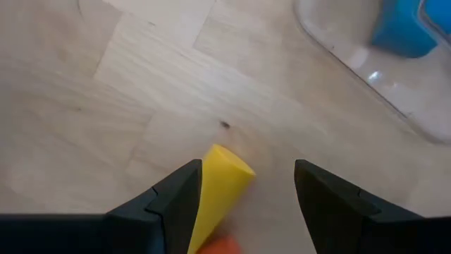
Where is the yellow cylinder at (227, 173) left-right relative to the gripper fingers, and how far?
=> Close to 1cm to the left.
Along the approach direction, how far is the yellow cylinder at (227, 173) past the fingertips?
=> Close to 1cm.
